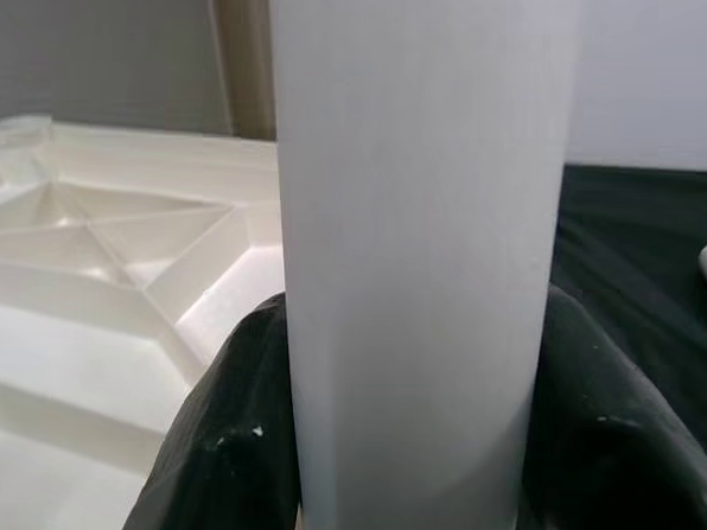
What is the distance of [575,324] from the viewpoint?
0.07 metres

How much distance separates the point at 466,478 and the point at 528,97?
0.155ft

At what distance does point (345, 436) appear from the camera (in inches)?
2.42

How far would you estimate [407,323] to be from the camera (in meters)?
0.06

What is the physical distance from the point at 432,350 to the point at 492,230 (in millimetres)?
16

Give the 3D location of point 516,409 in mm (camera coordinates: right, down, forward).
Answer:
(21, 18, 61)

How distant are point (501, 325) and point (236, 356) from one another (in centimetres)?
3.5

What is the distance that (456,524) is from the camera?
0.211ft

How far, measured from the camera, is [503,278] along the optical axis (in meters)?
0.06

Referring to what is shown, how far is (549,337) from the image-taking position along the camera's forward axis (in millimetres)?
63

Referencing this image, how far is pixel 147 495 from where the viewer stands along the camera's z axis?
0.186 feet

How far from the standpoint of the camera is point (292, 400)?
0.216 ft

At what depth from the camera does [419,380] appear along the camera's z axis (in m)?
0.06

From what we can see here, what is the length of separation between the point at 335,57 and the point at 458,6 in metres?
0.01

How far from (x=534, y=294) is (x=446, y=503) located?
0.098ft

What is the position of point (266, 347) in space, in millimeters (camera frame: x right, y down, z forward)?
(-12, 12, 67)

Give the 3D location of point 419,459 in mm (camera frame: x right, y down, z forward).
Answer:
(8, 25, 60)
